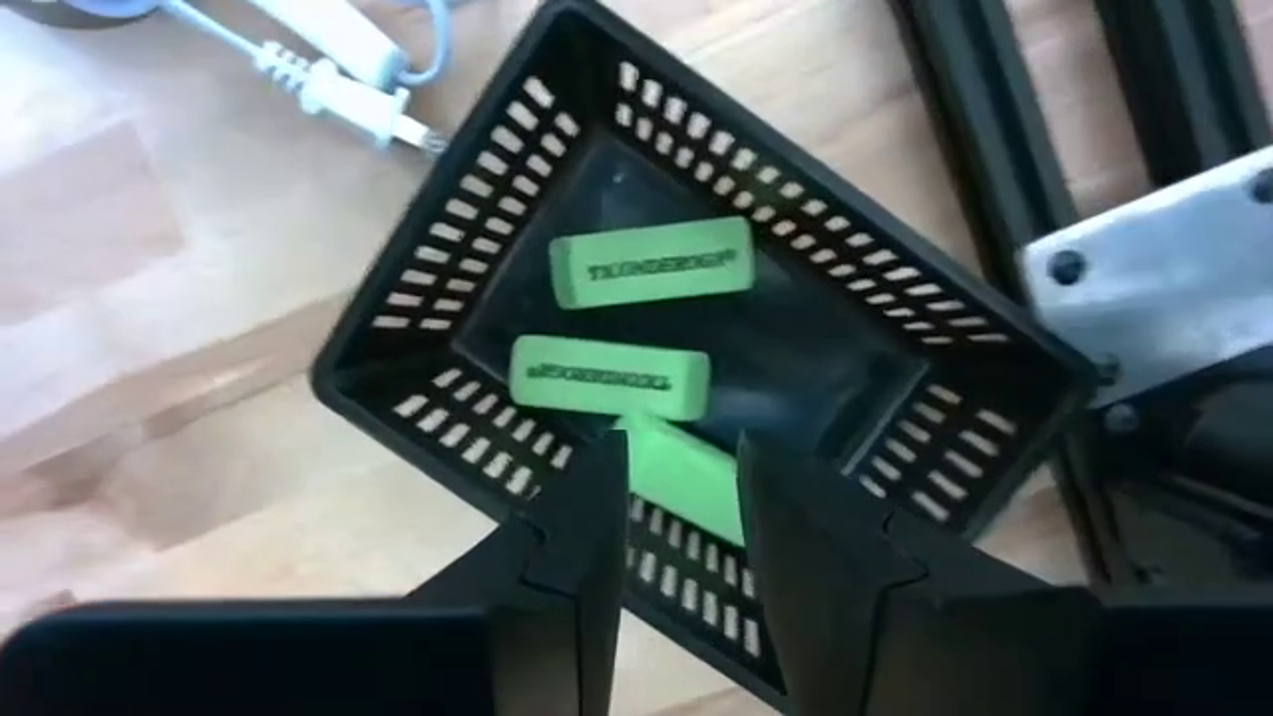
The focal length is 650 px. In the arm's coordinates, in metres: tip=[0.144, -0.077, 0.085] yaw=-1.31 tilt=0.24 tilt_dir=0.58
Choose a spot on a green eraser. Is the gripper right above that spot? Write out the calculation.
Green eraser: pixel (679, 474)
Going straight down, the gripper lands at: (691, 379)
Gap right in the image ≈ -0.003 m
Gap up in the image ≈ -0.028 m
Image right, in the arm's axes = (cos(yaw), sin(yaw)) = (cos(-1.31), sin(-1.31)) = (0.258, -0.966)
Image up, in the arm's axes = (-sin(yaw), cos(yaw)) = (0.966, 0.258)
Move = gap right × image right + gap up × image up = -0.003 × (0.258, -0.966) + (-0.028) × (0.966, 0.258) = (-0.028, -0.004) m
Goal = tip + move = (0.144, -0.077) + (-0.028, -0.004) = (0.116, -0.081) m
Distance to move = √((-0.028)² + (-0.004)²) = 0.028 m
Lined up (within 0.02 m)? 0.028 ≥ 0.02, so no
